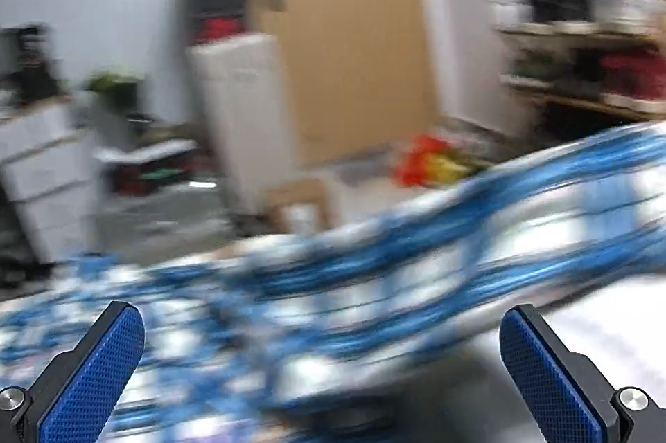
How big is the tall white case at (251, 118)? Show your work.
Real size ≈ 58.5 cm
Opposite edges: (231, 38), (269, 188)
Size in the image = √((269 - 231)² + (188 - 38)²) = 155 px
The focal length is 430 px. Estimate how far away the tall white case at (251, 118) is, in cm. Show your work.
Distance = focal length × real size / size in the image = 430 × 58.5 / 155 = 162.3 cm
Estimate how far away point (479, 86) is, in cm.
200.3
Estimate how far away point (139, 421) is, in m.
0.368
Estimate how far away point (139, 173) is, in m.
1.340
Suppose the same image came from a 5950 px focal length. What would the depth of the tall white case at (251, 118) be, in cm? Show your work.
Distance = focal length × real size / size in the image = 5950 × 58.5 / 155 = 2245.6 cm
